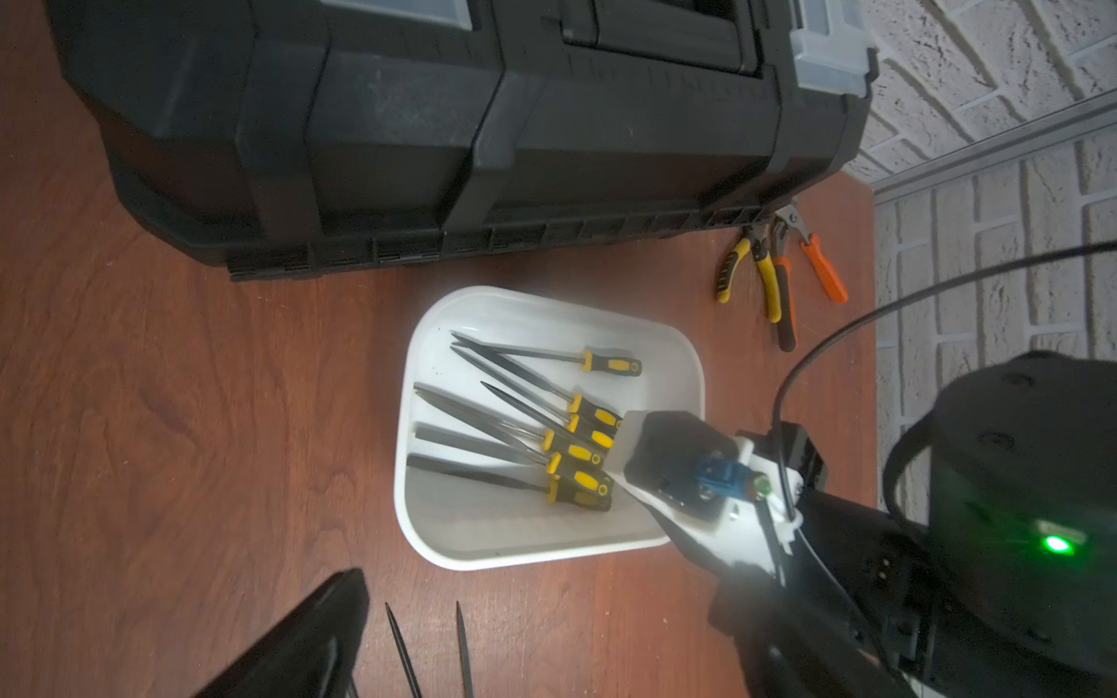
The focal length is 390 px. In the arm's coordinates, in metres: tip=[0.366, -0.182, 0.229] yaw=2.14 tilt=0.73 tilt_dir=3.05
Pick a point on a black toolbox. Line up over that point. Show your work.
Black toolbox: pixel (320, 139)
Where the gripper would land: (406, 458)
Gap right in the image ≈ -0.054 m
Gap up in the image ≈ 0.115 m
Image right, in the arm's axes = (cos(yaw), sin(yaw)) = (cos(2.14), sin(2.14)) = (-0.539, 0.842)
Image up, in the arm's axes = (-sin(yaw), cos(yaw)) = (-0.842, -0.539)
Move = gap right · image right + gap up · image up = -0.054 · (-0.539, 0.842) + 0.115 · (-0.842, -0.539) = (-0.068, -0.107) m
New position = tip + move = (0.366, -0.182) + (-0.068, -0.107) = (0.298, -0.289) m
Length of the move = √((-0.068)² + (-0.107)²) = 0.127 m
Already lined up (within 0.02 m)? 0.127 ≥ 0.02, so no
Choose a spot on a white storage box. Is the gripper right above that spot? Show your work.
White storage box: pixel (471, 524)
Where the gripper would land: (406, 458)
Gap right in the image ≈ 0.040 m
Gap up in the image ≈ -0.041 m
Image right, in the arm's axes = (cos(yaw), sin(yaw)) = (cos(2.14), sin(2.14)) = (-0.539, 0.842)
Image up, in the arm's axes = (-sin(yaw), cos(yaw)) = (-0.842, -0.539)
Move = gap right · image right + gap up · image up = 0.040 · (-0.539, 0.842) + (-0.041) · (-0.842, -0.539) = (0.013, 0.056) m
New position = tip + move = (0.366, -0.182) + (0.013, 0.056) = (0.379, -0.126) m
Length of the move = √(0.013² + 0.056²) = 0.057 m
Lined up (within 0.02 m)? 0.057 ≥ 0.02, so no
